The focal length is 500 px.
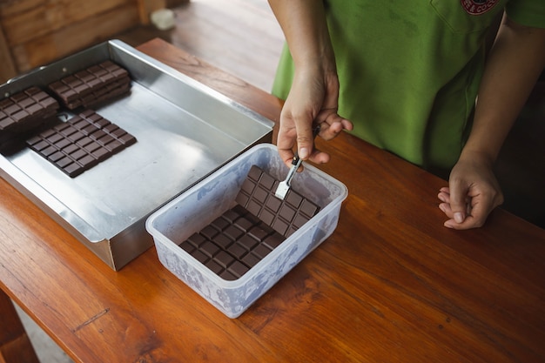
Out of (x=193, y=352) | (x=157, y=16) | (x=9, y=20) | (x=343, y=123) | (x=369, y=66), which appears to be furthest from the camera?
(x=157, y=16)

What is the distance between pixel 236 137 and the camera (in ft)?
3.67

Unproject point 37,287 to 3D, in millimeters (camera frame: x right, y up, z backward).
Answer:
(-370, -168, -797)

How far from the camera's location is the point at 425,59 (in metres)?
1.02

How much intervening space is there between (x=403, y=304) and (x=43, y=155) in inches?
30.0

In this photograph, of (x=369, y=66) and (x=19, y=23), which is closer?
(x=369, y=66)

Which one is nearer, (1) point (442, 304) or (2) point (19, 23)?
(1) point (442, 304)

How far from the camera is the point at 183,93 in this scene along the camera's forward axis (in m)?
1.19

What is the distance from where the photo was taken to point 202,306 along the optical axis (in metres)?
0.80

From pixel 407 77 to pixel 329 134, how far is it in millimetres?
254

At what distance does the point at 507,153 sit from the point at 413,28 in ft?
1.99

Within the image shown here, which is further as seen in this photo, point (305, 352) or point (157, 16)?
point (157, 16)

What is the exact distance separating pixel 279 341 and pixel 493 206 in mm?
500

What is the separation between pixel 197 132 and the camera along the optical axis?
44.7 inches

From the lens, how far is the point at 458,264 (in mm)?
892

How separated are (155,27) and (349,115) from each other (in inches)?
90.6

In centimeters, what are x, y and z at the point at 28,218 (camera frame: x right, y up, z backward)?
(-44, -7, -90)

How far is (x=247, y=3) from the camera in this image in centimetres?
353

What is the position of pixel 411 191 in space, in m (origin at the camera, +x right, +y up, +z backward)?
(0.28, -0.02, -1.02)

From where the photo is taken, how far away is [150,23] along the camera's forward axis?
10.4 feet

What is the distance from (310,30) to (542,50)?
18.9 inches

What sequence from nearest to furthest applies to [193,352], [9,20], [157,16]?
[193,352], [9,20], [157,16]

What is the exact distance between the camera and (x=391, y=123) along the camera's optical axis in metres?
1.15
